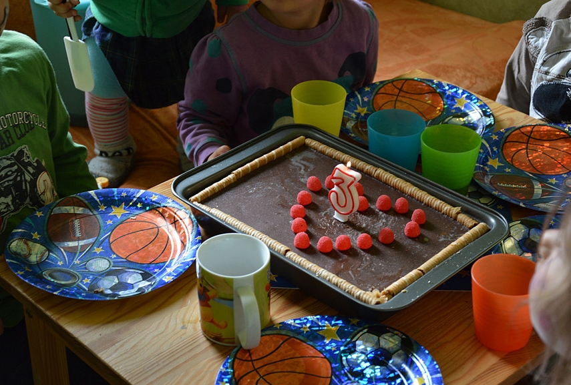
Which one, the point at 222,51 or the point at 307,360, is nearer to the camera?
the point at 307,360

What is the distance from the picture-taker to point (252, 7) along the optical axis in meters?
1.17

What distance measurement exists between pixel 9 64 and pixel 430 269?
2.56ft

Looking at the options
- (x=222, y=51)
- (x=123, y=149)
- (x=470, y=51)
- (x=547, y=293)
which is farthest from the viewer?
(x=470, y=51)

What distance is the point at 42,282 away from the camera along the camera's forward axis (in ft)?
2.40

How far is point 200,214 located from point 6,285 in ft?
0.89

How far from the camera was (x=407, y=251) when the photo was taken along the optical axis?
0.75 m

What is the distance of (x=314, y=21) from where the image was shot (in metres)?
1.23

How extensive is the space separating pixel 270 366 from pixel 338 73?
0.78 m

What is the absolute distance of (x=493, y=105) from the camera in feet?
3.90

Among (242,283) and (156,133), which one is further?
(156,133)

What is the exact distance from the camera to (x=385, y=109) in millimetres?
1115

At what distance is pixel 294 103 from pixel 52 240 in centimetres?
45

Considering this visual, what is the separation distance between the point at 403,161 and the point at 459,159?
0.36ft

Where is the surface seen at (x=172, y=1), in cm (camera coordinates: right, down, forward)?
(-29, -48, 145)

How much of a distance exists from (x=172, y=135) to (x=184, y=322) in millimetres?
1324

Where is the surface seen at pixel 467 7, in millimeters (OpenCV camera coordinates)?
(828, -840, 2602)

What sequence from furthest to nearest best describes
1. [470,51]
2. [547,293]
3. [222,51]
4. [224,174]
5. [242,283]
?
[470,51]
[222,51]
[224,174]
[242,283]
[547,293]

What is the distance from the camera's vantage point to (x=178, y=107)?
1.21 metres

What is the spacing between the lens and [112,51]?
154cm

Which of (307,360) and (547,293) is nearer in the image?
(547,293)

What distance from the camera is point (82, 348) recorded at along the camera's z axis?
2.21 feet

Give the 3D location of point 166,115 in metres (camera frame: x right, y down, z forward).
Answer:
(-0.42, -0.27, 2.03)
